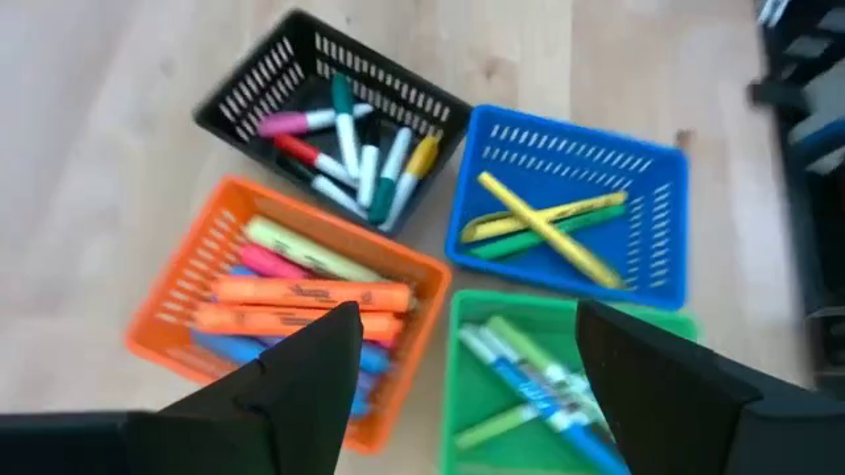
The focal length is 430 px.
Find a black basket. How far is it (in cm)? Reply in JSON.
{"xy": [277, 81], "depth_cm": 31.2}
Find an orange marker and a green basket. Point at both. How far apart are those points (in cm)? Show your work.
Orange marker: at (285, 292), depth ≈ 26.0 cm
Green basket: at (526, 453), depth ≈ 28.0 cm
Offset across the image ≈ 18.6 cm
Depth offset = 28.0 − 26.0 = 2.0 cm
Total distance = √(offset across the image² + depth offset²) = √(18.6² + 2.0²) = 18.7 cm
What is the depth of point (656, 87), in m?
0.38
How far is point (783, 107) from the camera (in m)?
0.39
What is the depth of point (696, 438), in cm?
6.6
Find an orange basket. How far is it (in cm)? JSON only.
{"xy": [242, 199], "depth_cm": 26.8}
